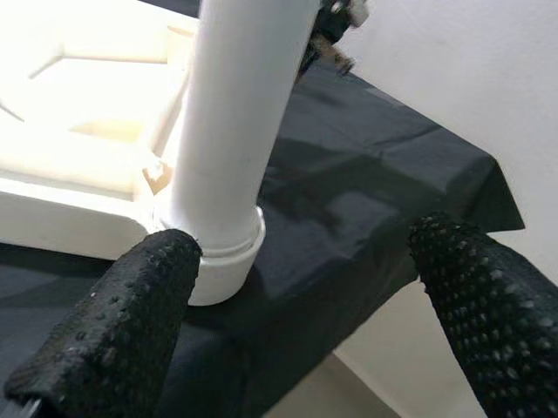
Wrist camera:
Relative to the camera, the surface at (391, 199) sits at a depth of 15 inches.
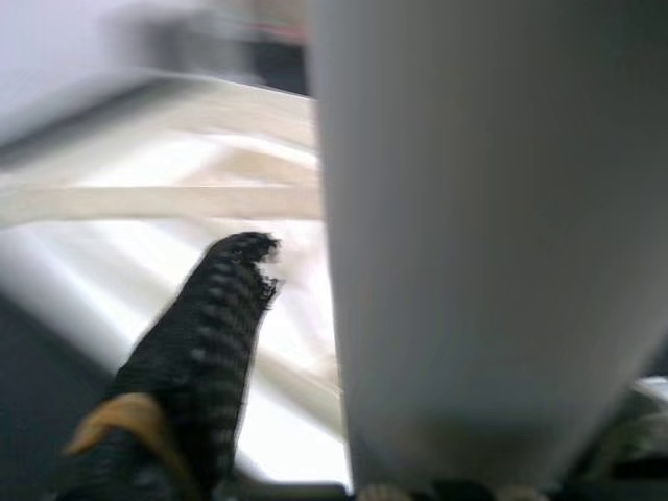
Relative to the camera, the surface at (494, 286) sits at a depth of 2 inches.
